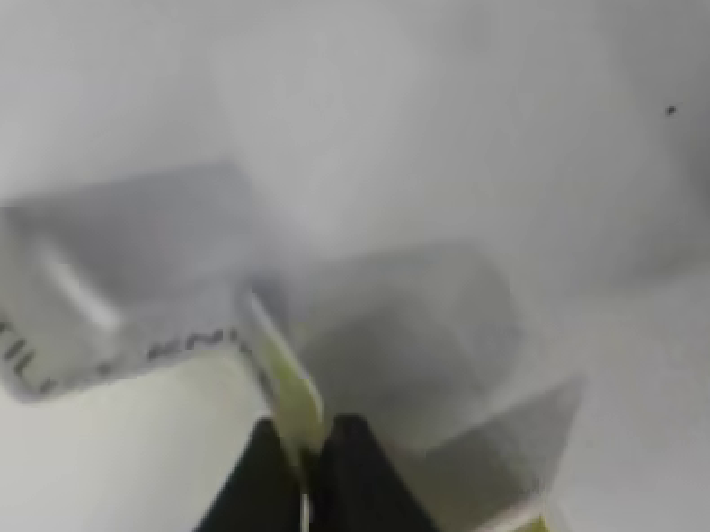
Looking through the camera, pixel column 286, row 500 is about 9.3 centimeters away.
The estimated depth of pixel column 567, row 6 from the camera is 12.4 centimeters.
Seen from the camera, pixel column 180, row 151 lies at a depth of 12.8 centimeters.
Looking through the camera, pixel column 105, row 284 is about 13.2 centimeters away.
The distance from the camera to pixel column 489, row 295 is 13.3 centimeters.
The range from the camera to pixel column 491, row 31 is 12.5 centimeters.
